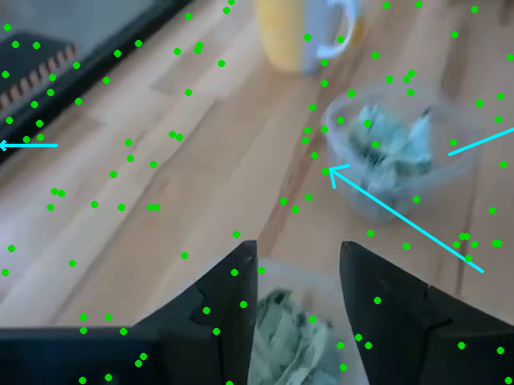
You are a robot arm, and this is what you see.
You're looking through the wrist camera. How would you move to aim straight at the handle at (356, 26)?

Roughly 5.9 centimeters to the right and 8.9 centimeters up.

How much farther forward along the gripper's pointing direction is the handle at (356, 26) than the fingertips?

Estimated 20.8 centimeters.

